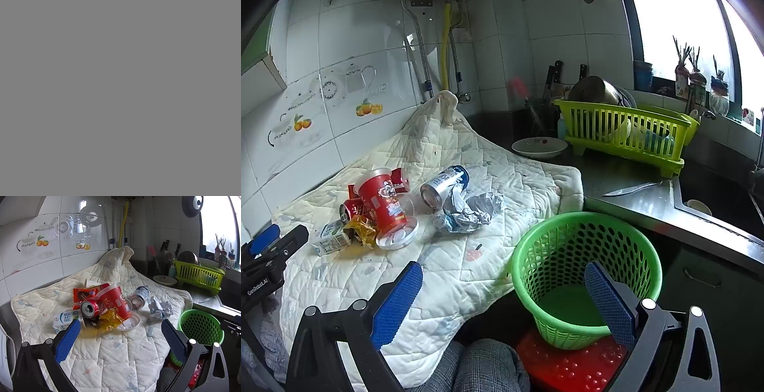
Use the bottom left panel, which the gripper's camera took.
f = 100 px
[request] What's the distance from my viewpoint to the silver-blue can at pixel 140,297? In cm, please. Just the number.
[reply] 38.5
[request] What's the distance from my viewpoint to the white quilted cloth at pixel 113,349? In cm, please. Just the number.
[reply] 24.2
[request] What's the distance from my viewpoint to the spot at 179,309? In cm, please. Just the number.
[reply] 38.9
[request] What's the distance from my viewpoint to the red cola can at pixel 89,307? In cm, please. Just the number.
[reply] 30.1
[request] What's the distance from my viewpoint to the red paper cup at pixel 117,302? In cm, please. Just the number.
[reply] 30.2
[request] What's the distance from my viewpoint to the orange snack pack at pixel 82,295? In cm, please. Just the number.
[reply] 41.4
